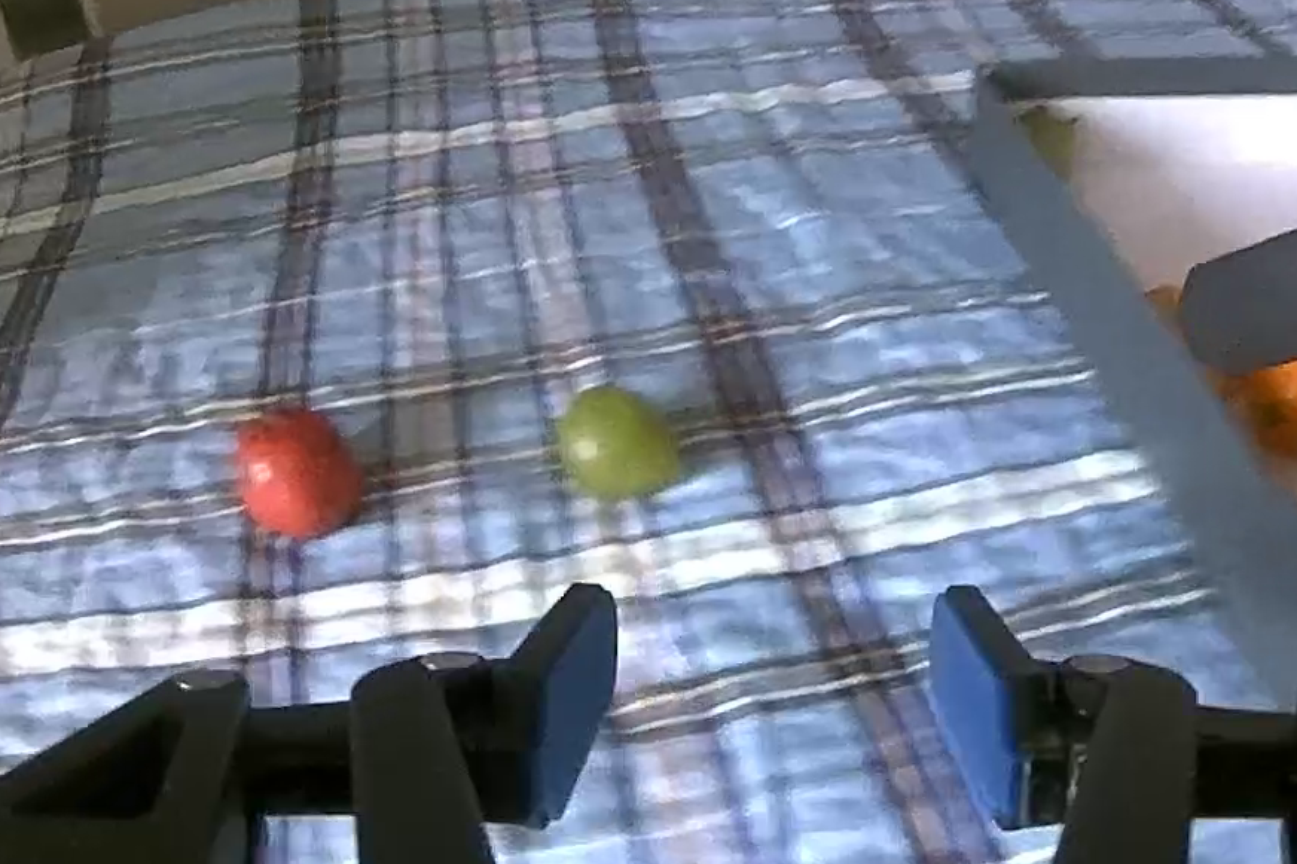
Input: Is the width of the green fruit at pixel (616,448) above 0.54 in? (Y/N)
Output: Y
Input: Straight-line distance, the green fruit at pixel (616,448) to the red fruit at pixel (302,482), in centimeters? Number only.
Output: 7.4
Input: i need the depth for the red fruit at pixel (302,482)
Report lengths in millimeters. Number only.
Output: 238
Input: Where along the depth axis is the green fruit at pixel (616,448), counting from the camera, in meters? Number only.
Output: 0.249
